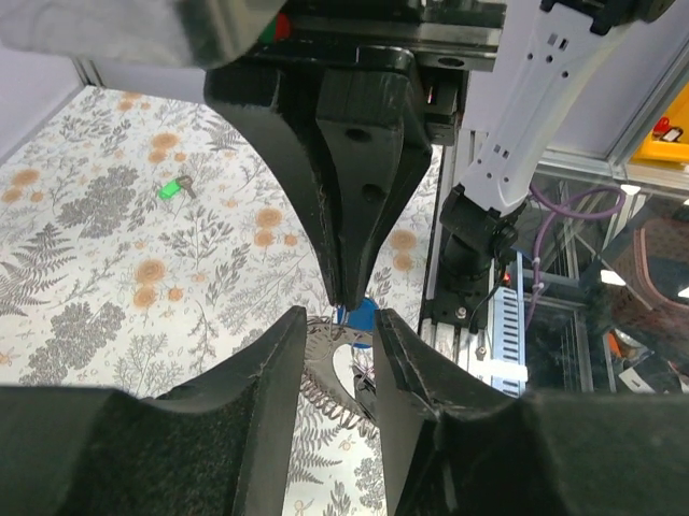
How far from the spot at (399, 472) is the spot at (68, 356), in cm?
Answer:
It's about 53.8 centimeters.
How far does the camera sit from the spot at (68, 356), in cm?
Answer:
Approximately 49.3 centimeters.
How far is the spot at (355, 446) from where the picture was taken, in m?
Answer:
Approximately 0.448 meters.
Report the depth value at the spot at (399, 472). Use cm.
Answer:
It's 8.5 centimeters away.
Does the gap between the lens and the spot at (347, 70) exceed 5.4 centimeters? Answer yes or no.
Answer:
yes
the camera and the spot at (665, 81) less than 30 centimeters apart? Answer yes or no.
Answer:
no
